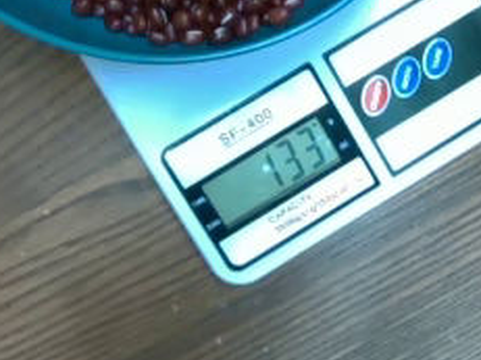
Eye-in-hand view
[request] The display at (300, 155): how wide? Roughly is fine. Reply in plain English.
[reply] 20mm, roughly.
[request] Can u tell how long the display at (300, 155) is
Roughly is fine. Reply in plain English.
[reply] Roughly 52mm at its longest.
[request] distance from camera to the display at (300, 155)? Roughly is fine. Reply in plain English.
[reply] That's 265mm.
